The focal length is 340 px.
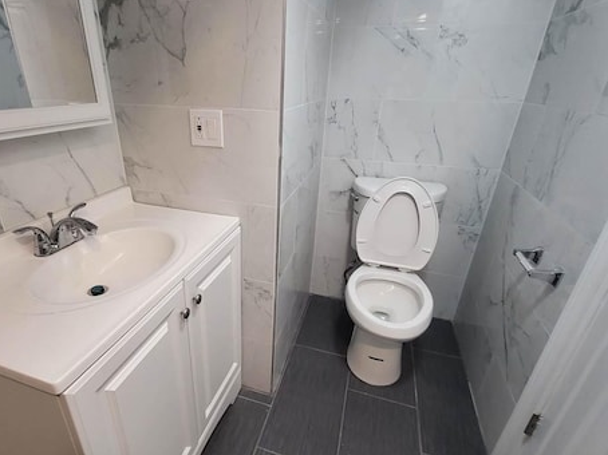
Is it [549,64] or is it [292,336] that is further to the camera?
[292,336]

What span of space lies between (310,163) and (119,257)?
0.94m

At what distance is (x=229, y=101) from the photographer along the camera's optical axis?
111cm

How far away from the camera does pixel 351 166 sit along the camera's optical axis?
6.28 ft

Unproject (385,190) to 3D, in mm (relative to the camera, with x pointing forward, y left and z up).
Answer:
(1705, -371, 171)

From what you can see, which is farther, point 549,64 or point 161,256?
point 549,64

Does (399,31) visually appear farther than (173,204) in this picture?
Yes

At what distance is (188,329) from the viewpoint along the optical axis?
3.13ft

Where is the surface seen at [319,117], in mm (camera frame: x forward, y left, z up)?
(1721, -61, 534)

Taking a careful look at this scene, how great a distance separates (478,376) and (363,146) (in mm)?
1219

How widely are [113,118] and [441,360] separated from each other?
188cm

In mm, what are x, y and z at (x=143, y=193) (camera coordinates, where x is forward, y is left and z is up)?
(1317, 646, 135)

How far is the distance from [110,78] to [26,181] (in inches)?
19.4

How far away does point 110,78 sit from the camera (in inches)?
46.1

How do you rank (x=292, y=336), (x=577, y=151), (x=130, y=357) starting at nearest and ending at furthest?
(x=130, y=357) → (x=577, y=151) → (x=292, y=336)

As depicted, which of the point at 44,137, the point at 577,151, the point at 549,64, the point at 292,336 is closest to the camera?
the point at 44,137

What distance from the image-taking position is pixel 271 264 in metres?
1.30

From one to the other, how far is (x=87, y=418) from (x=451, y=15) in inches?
76.4

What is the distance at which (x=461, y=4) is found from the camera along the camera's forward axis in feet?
5.27

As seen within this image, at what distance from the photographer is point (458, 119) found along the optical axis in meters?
1.75

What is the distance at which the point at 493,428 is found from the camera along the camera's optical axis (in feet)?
4.53

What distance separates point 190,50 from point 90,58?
0.30 meters

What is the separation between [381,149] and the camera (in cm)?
186
